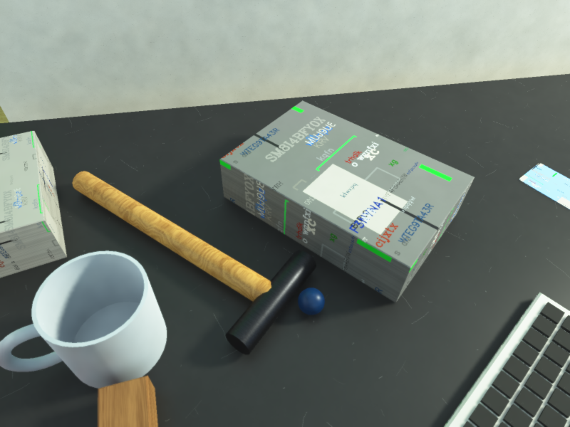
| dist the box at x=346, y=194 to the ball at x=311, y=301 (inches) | 4.5 |
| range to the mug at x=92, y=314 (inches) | 15.1 |
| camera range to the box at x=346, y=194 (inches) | 16.6 |
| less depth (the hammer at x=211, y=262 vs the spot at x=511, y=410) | spot at x=511, y=410 |
